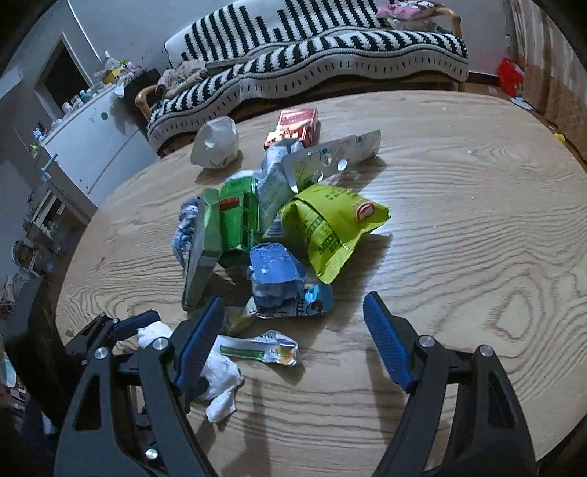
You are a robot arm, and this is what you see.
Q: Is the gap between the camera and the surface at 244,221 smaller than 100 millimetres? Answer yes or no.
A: no
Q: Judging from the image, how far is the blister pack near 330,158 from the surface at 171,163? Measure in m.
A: 0.385 metres
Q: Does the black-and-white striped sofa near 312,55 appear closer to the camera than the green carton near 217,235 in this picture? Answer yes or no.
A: no
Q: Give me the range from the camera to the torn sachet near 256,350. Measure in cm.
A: 14.8 centimetres
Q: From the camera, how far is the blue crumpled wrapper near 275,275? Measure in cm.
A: 13.0 centimetres
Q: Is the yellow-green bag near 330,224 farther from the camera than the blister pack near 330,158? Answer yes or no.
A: no
